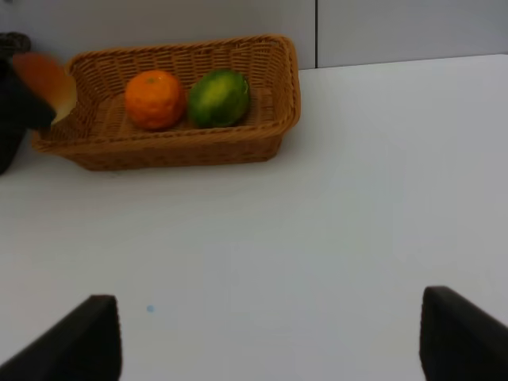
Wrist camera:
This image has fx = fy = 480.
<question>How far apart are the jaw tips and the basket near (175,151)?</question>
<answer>~41.2 centimeters</answer>
